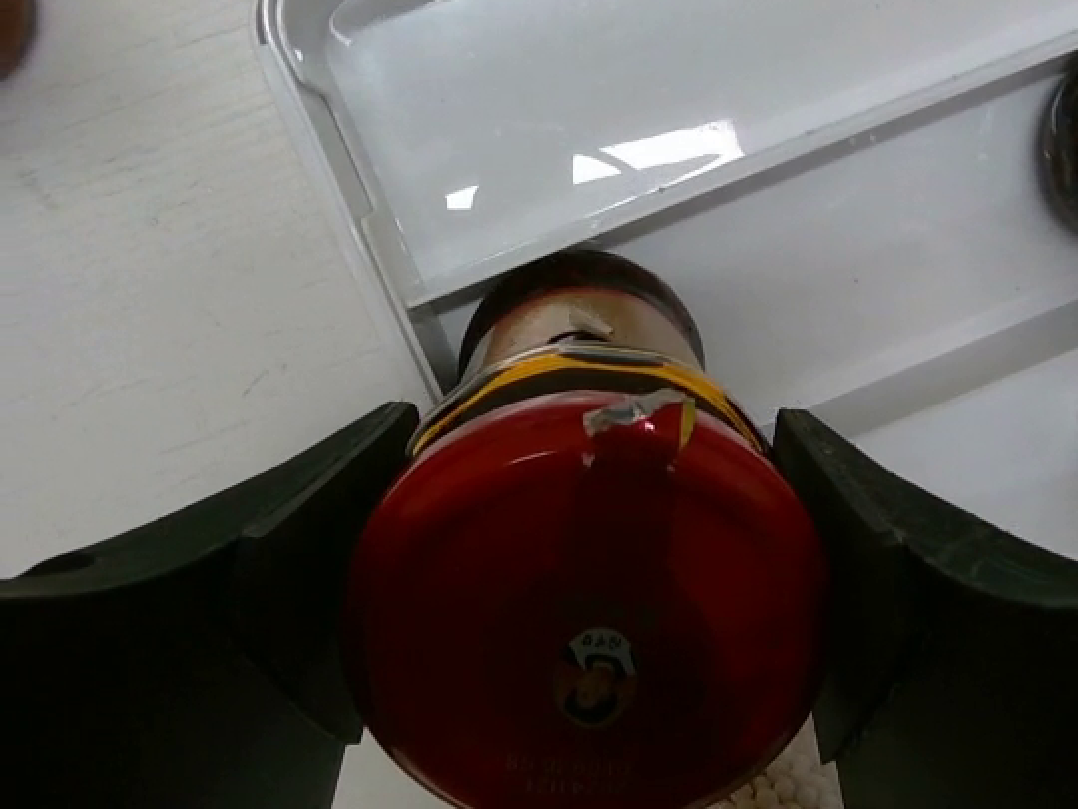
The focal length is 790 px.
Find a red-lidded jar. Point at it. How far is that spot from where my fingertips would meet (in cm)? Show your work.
Where the fingertips would meet: pixel (595, 425), depth ≈ 14.9 cm
Red-lidded jar: pixel (591, 578), depth ≈ 9.2 cm
Ahead = object depth - fingertip depth = 9.2 - 14.9 = -5.7 cm
Right of the fingertips ≈ 0.2 cm
Down from the fingertips ≈ 1.2 cm
Straight-line distance = √(ahead² + right² + down²) = √((-5.7)² + 0.2² + 1.2²) = 5.8 cm
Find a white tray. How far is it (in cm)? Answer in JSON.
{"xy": [561, 50], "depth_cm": 21.6}
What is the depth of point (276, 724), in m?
0.091
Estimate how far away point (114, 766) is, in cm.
6.7
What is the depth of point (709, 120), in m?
0.224
